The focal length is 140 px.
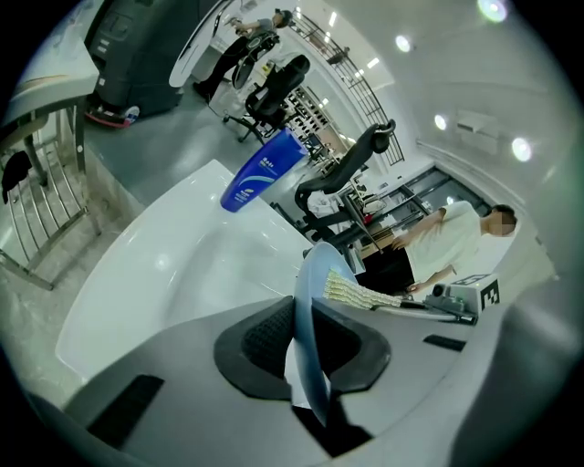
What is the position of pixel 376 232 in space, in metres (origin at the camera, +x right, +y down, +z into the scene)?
(2.738, 0.009, 4.301)

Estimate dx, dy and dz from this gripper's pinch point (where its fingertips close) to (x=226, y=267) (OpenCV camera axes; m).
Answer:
(-0.125, 0.008, 0.107)

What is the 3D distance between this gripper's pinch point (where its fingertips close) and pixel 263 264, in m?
0.190

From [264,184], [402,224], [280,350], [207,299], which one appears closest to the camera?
[280,350]

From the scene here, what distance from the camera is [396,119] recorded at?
3.556m

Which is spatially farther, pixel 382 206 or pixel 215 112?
pixel 382 206

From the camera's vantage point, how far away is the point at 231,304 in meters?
0.197

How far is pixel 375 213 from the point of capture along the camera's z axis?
15.065 feet

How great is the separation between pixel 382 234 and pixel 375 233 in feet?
0.860

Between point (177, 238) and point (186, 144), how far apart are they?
1.136 m

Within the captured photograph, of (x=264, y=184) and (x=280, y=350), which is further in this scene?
(x=264, y=184)

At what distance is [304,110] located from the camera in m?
3.969

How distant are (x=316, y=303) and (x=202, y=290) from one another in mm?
172

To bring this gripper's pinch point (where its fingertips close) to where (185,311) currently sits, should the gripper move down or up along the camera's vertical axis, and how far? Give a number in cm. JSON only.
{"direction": "down", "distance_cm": 5.2}

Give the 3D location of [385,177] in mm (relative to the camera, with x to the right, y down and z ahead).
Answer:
(3721, -2265, 4919)

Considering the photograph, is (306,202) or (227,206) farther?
(306,202)

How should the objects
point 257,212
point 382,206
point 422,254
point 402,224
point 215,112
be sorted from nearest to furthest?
point 257,212, point 422,254, point 215,112, point 402,224, point 382,206

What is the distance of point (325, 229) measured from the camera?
2.667 feet

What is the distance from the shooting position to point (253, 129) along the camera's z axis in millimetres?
1475

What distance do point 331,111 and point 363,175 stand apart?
2.886 metres

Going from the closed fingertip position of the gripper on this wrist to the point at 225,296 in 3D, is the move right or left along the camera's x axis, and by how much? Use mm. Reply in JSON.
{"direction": "left", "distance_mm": 120}

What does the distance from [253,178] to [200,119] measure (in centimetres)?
154.8

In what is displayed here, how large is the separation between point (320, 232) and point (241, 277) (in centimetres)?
66.0

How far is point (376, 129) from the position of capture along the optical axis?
628mm

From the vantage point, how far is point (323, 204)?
73.5cm

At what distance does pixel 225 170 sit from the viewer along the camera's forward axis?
28.4 centimetres

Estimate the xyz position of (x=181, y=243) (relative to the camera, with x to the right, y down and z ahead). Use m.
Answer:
(-0.167, 0.018, 0.167)
